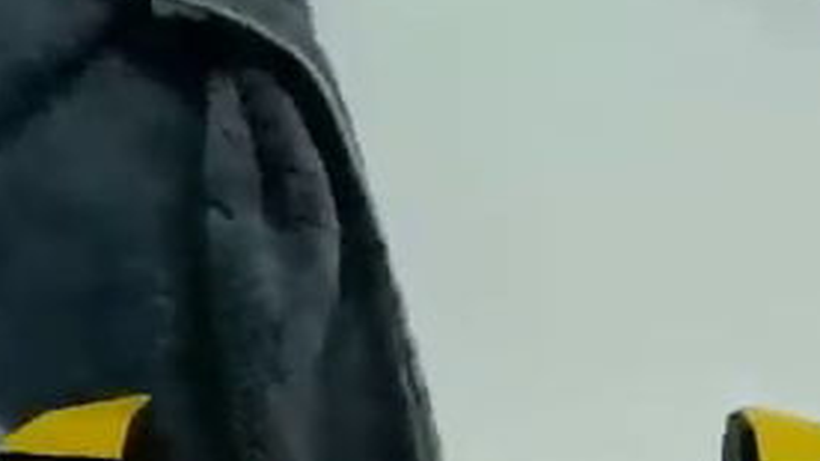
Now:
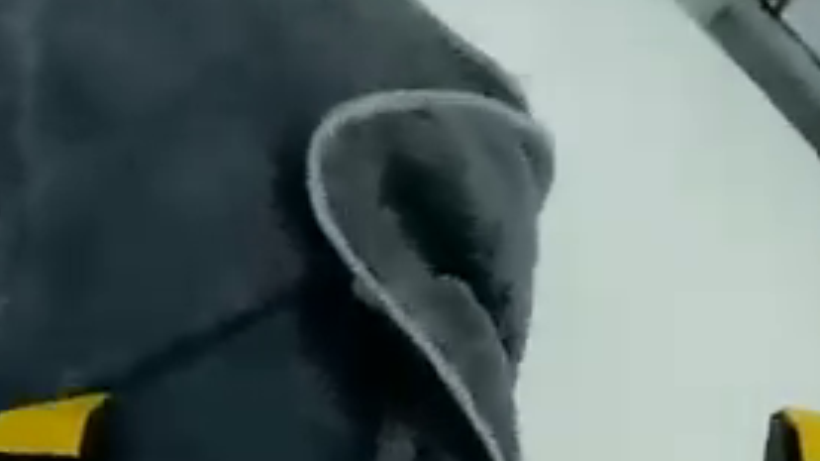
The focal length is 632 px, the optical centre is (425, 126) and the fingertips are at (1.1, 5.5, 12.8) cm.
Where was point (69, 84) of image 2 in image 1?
out of view
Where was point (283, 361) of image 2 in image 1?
[116, 82]
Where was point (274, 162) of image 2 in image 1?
out of view
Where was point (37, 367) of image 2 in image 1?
out of view
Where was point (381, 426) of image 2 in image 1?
[206, 88]
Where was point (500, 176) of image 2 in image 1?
out of view
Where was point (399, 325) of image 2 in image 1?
[195, 7]
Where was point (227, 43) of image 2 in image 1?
out of view
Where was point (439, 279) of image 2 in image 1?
out of view
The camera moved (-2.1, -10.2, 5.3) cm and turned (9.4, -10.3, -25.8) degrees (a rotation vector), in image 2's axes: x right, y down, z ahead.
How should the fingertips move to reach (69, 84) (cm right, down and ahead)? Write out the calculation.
In image 1: out of view, so can't triangulate
Depth ≈ 20.4 cm
Right of the camera ≈ -13.0 cm
Down from the camera ≈ -1.5 cm
From the fingertips = (right, down, depth) - fingertips = (-13.0, -1.5, 20.4) - (1.1, 5.5, 12.8) = (-14.1, -7.0, 7.6) cm
Between the fingers? no
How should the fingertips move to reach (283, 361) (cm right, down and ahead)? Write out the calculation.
In image 1: (116, 82)
Lens distortion: too large to triangulate
Depth ≈ 20.1 cm
Right of the camera ≈ -4.8 cm
Down from the camera ≈ 8.0 cm
From the fingertips = (right, down, depth) - fingertips = (-4.8, 8.0, 20.1) - (1.1, 5.5, 12.8) = (-5.9, 2.5, 7.3) cm
Between the fingers? no
